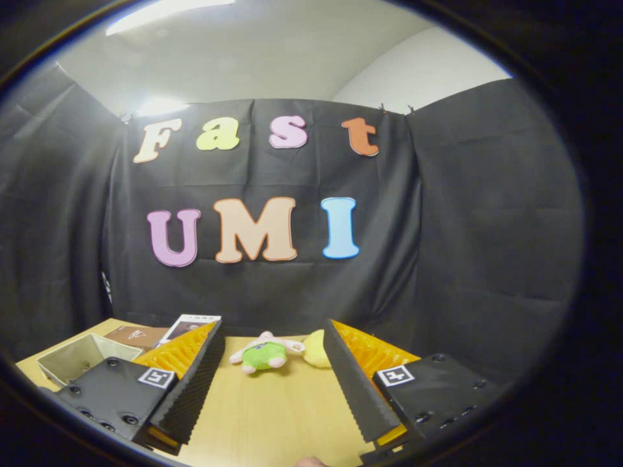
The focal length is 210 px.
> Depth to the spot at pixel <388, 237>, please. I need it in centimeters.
Roughly 96.9 cm from the viewpoint.
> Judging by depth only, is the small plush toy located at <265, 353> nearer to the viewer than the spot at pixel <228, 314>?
yes
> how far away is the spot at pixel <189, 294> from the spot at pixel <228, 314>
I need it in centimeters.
~22.4 cm
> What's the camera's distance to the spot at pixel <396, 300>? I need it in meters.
Roughly 0.987 m from the viewpoint.
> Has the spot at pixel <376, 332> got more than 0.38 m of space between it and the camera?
yes
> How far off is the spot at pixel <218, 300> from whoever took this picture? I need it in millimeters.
882 mm from the camera.
